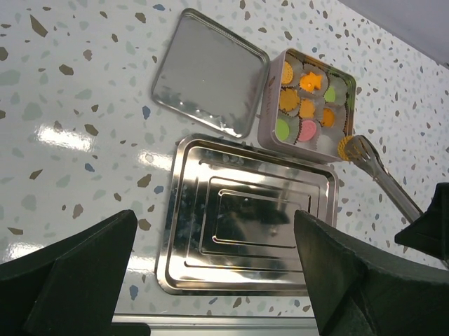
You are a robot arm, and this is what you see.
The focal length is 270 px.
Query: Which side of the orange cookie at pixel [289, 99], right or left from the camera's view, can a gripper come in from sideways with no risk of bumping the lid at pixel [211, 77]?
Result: right
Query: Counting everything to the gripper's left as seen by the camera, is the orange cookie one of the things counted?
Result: no
